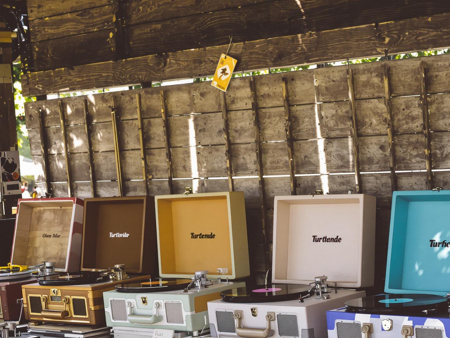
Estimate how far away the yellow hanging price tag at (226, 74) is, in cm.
412.1
